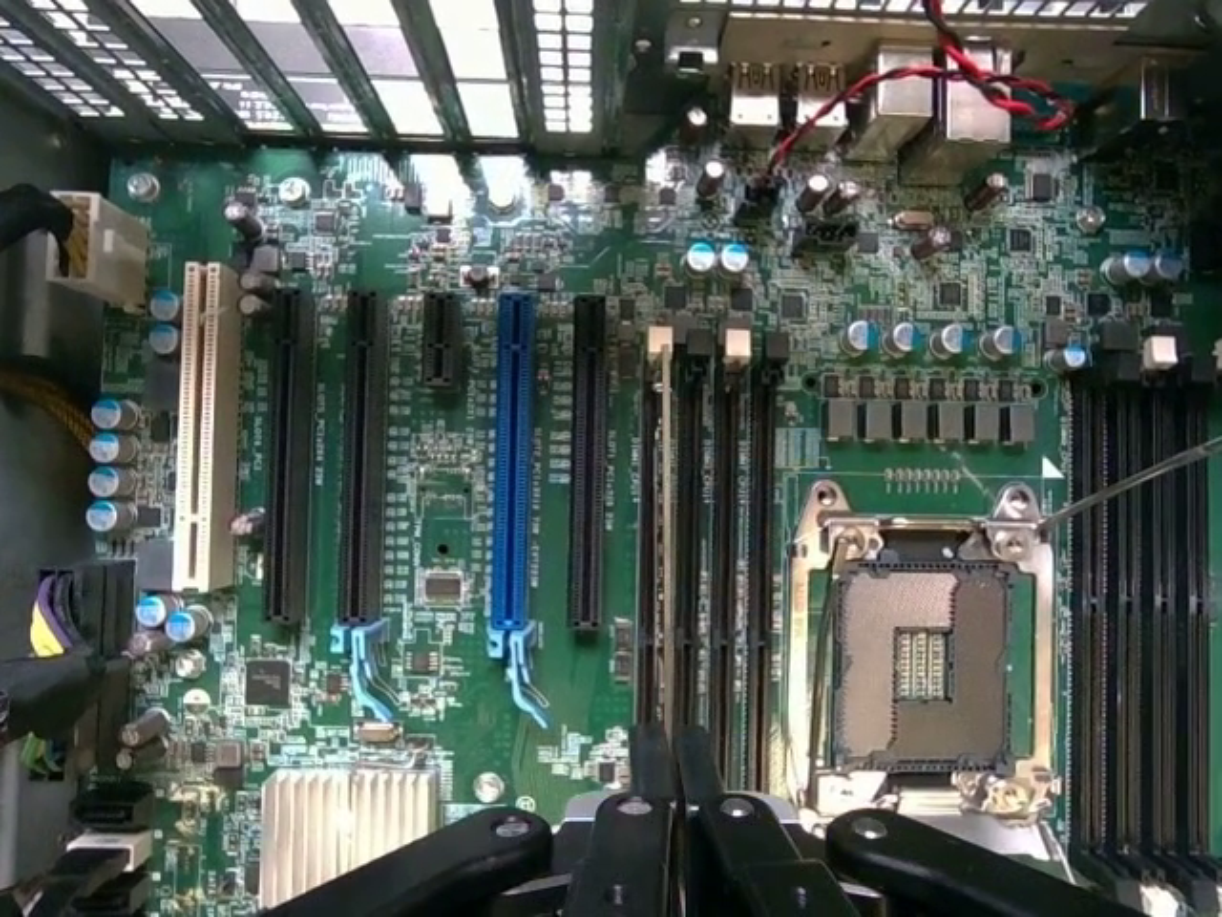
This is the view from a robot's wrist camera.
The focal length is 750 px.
**Question:** Is the breadth of the open processor socket smaller than 100 mm?
a. No
b. Yes
**Answer:** b. Yes

**Question:** Calculate the distance from the white end clips at (x=663, y=342) to the open processor socket at (x=925, y=660).
a. 243 mm
b. 506 mm
c. 117 mm
**Answer:** c. 117 mm

**Question:** Range to the white end clips?
a. 195 mm
b. 314 mm
**Answer:** a. 195 mm

